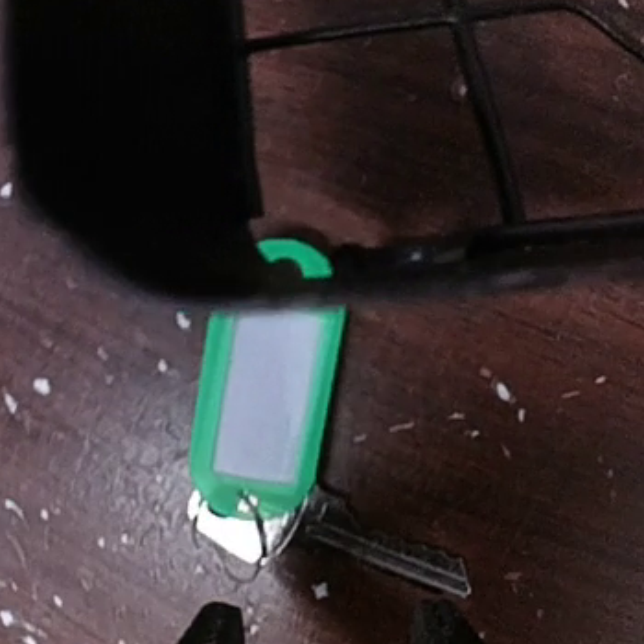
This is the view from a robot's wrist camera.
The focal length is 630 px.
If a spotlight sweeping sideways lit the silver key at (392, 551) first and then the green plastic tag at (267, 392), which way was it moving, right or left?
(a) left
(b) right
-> a
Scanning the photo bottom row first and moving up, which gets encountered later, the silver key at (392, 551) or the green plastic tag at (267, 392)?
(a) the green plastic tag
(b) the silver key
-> a
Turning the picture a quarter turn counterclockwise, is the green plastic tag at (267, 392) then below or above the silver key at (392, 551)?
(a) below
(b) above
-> a
